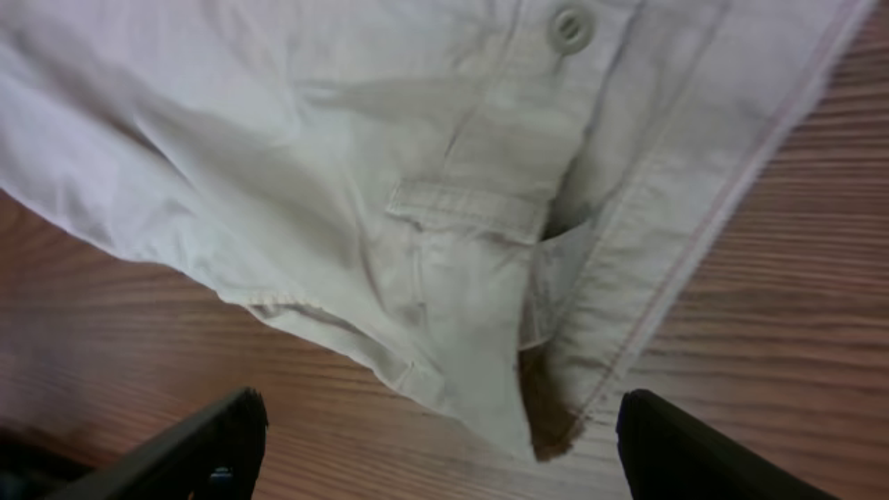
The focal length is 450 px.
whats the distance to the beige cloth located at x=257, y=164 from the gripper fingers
approx. 17.8 cm
